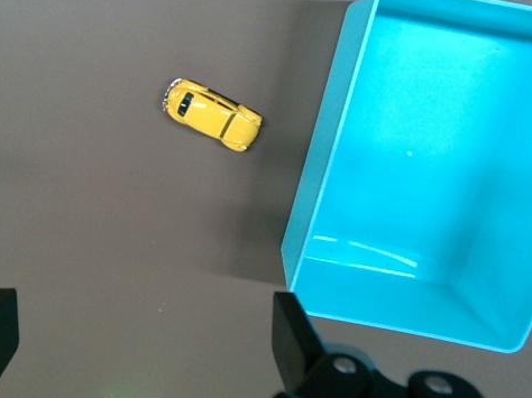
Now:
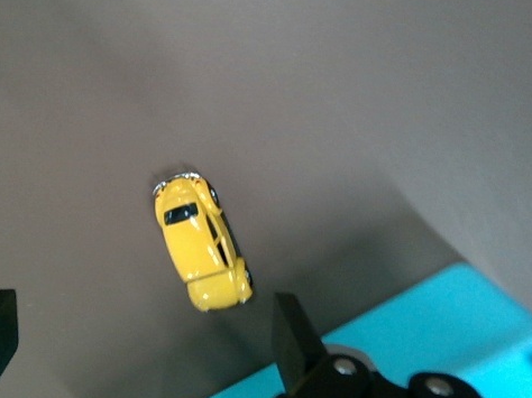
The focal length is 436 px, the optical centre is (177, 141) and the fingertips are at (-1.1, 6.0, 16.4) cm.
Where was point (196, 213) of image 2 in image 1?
[193, 96]
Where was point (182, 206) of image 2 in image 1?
[183, 99]
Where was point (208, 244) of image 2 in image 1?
[214, 107]
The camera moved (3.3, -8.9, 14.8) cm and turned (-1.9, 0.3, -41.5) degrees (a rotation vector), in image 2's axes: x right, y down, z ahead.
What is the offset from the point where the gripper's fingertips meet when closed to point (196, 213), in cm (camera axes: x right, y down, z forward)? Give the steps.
Match in image 1: (193, 96)
Lens distortion: small
Corrected for the turn = (193, 96) rotated by (1.9, -0.3, 41.5) degrees = (222, 104)
Disparity in y = 104 - 213 = -109 px
Pixels from centre = 104 - 141 = -37 px
Depth = (focal length × move down - pixels from centre × move ahead) / disparity = (436 × (-8.9) - (-37) × 14.8) / (-109) = (-3880.4 - (-547.6)) / (-109) = -3332.8 / (-109) = 30.6 cm
Right of the camera = (x - centre x) × depth / focal length = (196 - 177) × 30.6 / 436 = 1.3 cm
Down from the camera = (y - centre y) × depth / focal length = (213 - 141) × 30.6 / 436 = 5.1 cm
Offset = (right, down, depth) - fingertips = (1.3, 5.1, 30.6) - (-1.1, 6.0, 16.4) = (2.4, -0.9, 14.2) cm
Would the fingertips close on that exact spot? no
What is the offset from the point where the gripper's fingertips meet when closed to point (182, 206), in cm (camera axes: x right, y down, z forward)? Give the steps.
Match in image 1: (183, 99)
Lens distortion: small
Corrected for the turn = (183, 99) rotated by (1.9, -0.3, 41.5) degrees = (212, 99)
Disparity in y = 99 - 206 = -107 px
Pixels from centre = 99 - 141 = -42 px
Depth = (focal length × move down - pixels from centre × move ahead) / disparity = (436 × (-8.9) - (-42) × 14.8) / (-107) = (-3880.4 - (-621.6)) / (-107) = -3258.8 / (-107) = 30.5 cm
Right of the camera = (x - centre x) × depth / focal length = (182 - 177) × 30.5 / 436 = 0.3 cm
Down from the camera = (y - centre y) × depth / focal length = (206 - 141) × 30.5 / 436 = 4.5 cm
Offset = (right, down, depth) - fingertips = (0.3, 4.5, 30.5) - (-1.1, 6.0, 16.4) = (1.4, -1.5, 14.1) cm
Would the fingertips close on that exact spot? no
